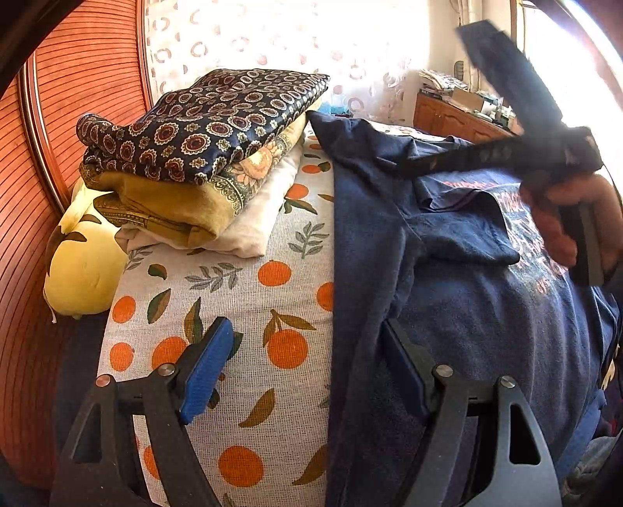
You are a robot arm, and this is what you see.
Which is farther away in this picture, the surface at 208,429 or the surface at 254,326? Format: JSON
Answer: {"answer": "surface at 254,326"}
What is the distance between the camera and the surface at 186,358 (centimetres)? Format: JSON
Answer: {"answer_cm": 7.9}
What's the spatial distance between the surface at 133,275 and the surface at 254,326 (centimetres)? Format: JSON
Answer: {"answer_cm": 10.4}
Between the surface at 208,429 and the surface at 282,232, what's the distance (centimetres)? Format: JSON
Answer: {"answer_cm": 13.7}
How much larger is the depth of the surface at 133,275 than that of the surface at 278,377 (centimetres)? Format: JSON
Answer: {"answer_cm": 3.7}
Could you estimate how far the surface at 282,232 is from the camera (centimetres)? Format: JSON
Answer: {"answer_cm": 17.6}
